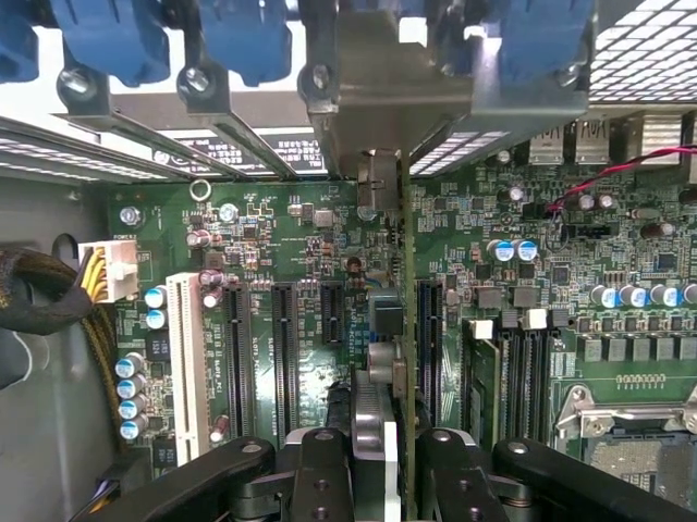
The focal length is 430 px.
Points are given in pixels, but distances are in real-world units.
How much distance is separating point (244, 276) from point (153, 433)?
0.267ft

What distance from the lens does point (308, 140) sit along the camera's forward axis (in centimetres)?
17.8

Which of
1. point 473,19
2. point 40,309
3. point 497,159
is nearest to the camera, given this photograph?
point 473,19

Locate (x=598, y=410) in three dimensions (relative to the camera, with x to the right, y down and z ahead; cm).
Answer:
(10.9, 6.3, 18.5)

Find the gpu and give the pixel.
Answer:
(405, 327)

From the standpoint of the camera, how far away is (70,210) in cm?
16.6

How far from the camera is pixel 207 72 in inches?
2.73

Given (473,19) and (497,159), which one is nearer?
(473,19)

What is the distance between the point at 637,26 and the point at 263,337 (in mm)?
159

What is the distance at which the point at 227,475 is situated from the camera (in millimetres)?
87

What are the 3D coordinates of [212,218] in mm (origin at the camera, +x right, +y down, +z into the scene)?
(-57, -20, 180)

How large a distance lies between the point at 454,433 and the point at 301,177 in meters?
0.119

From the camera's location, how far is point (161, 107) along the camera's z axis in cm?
7.6

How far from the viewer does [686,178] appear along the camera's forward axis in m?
0.153

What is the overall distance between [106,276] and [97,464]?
84 millimetres

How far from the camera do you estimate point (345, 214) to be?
7.12 inches

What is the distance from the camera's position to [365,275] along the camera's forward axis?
0.183m

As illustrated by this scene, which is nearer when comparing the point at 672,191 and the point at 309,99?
the point at 309,99
